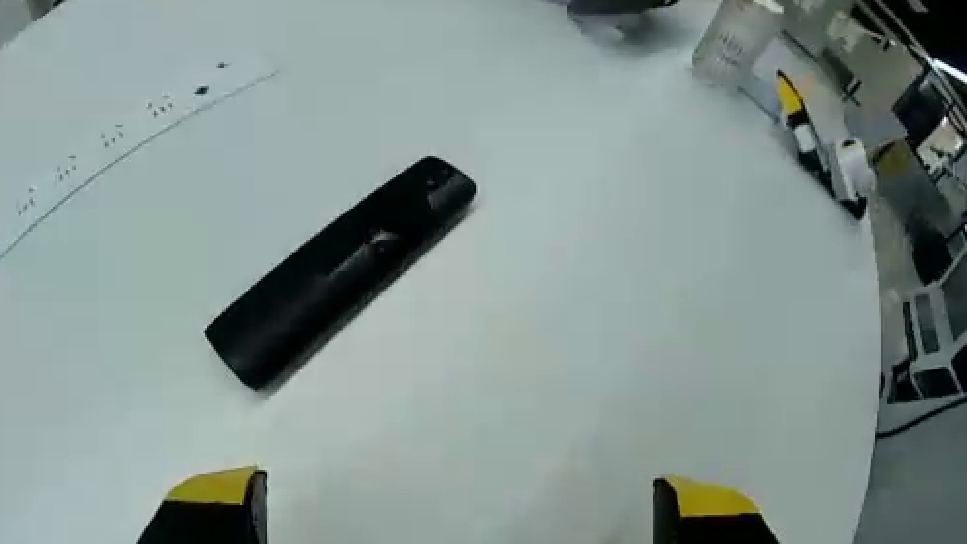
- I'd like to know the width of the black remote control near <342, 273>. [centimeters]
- 4.0 centimeters
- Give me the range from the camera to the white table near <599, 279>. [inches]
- 8.6 inches
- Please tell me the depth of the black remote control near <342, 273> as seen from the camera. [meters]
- 0.174 meters
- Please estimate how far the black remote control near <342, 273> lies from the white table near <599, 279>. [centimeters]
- 13.5 centimeters
